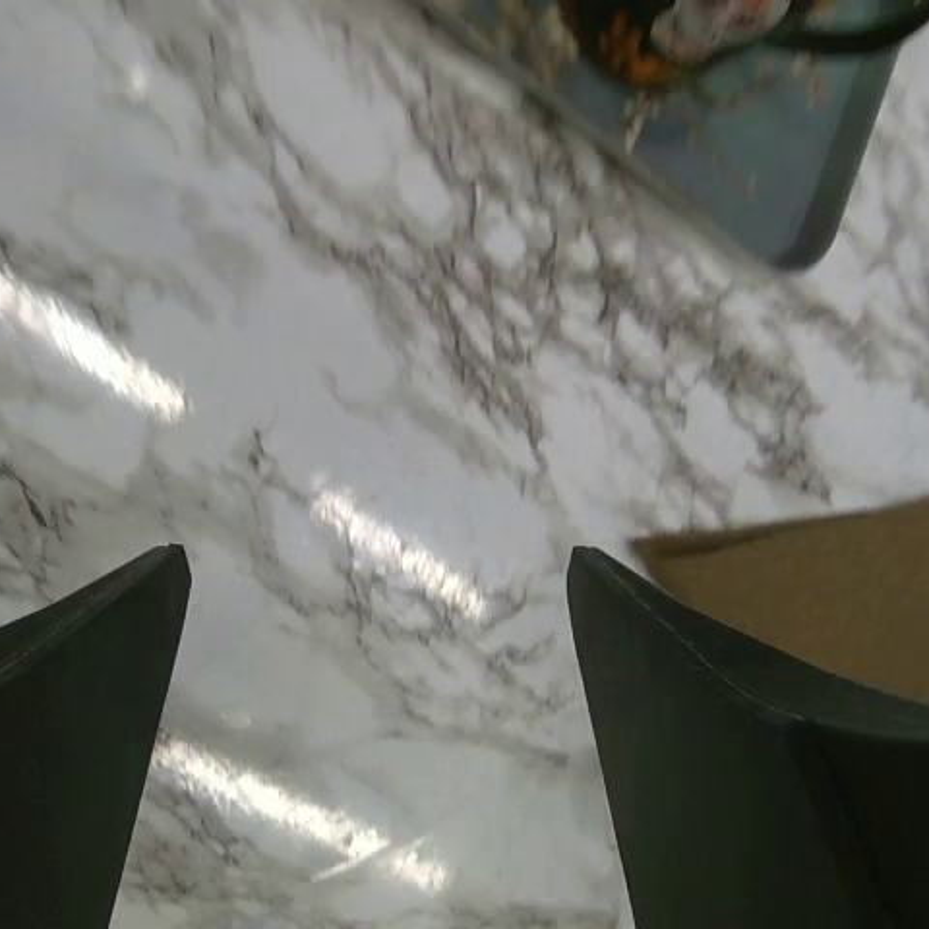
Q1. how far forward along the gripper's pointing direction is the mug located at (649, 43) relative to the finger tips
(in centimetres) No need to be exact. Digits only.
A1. 28

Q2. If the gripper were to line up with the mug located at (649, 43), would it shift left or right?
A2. right

